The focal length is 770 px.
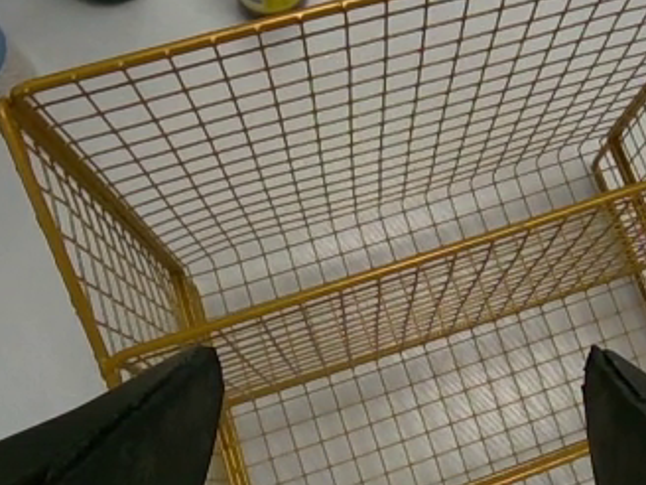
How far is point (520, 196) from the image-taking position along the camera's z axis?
45.4cm

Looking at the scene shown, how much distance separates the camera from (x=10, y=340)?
450 millimetres

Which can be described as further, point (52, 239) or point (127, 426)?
point (52, 239)

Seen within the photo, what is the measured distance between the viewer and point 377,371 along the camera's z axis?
0.430 meters

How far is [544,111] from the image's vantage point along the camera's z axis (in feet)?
1.530

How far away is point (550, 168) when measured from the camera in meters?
0.458

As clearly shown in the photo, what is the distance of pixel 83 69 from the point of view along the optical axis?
227mm

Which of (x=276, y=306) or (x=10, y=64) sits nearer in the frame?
(x=276, y=306)

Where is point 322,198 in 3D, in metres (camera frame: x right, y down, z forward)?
(0.001, -0.026, 0.460)

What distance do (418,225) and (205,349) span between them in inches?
12.57

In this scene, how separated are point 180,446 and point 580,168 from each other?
0.382m

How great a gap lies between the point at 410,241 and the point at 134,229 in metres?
0.171

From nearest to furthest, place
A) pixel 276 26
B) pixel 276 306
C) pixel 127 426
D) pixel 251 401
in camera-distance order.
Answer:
pixel 127 426 → pixel 276 26 → pixel 276 306 → pixel 251 401

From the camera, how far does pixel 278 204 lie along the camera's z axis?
46.0 centimetres

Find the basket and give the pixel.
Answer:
(394, 2)

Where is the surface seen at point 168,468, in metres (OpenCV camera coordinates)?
(-0.024, 0.035, 0.123)

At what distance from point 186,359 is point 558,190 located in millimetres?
361

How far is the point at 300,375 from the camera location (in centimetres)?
41.6
